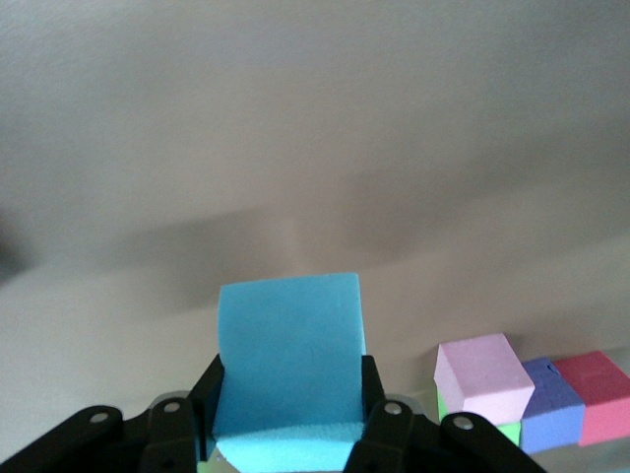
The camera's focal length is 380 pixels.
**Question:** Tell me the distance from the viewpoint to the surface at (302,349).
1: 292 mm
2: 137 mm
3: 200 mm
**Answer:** 2

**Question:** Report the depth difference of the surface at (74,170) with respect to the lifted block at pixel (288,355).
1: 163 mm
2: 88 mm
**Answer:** 2

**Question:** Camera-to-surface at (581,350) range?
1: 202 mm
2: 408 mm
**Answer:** 2

